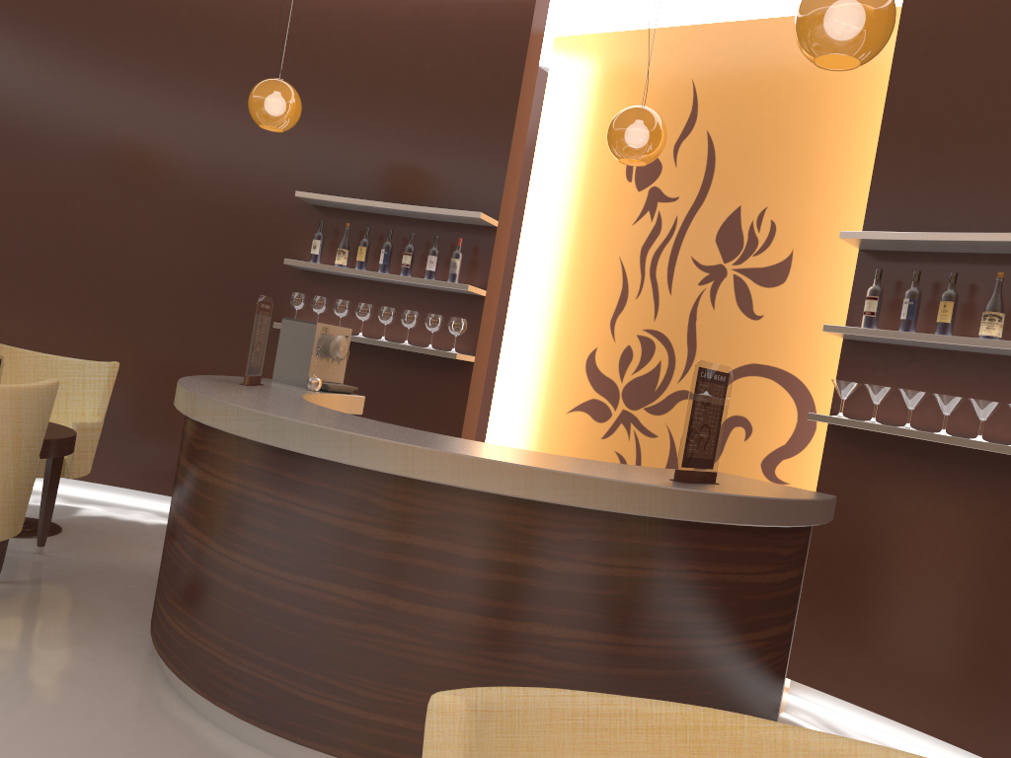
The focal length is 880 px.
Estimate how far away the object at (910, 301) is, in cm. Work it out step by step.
Opposite edges: (916, 270), (906, 332)
Real size ≈ 28.2 cm
Apparent size = √((916 - 906)² + (332 - 270)²) = 63 px
Depth = focal length · real size / apparent size = 880 · 28.2 / 63 = 393.9 cm
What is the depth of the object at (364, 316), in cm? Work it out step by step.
Opposite edges: (369, 303), (357, 336)
Real size ≈ 22.6 cm
Apparent size = √((369 - 357)² + (336 - 303)²) = 35 px
Depth = focal length · real size / apparent size = 880 · 22.6 / 35 = 568.2 cm
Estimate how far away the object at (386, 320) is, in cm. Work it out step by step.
Opposite edges: (390, 306), (380, 339)
Real size ≈ 22.1 cm
Apparent size = √((390 - 380)² + (339 - 306)²) = 34 px
Depth = focal length · real size / apparent size = 880 · 22.1 / 34 = 572.0 cm
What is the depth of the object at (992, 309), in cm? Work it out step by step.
Opposite edges: (1000, 271), (989, 338)
Real size ≈ 29.1 cm
Apparent size = √((1000 - 989)² + (338 - 271)²) = 68 px
Depth = focal length · real size / apparent size = 880 · 29.1 / 68 = 376.6 cm
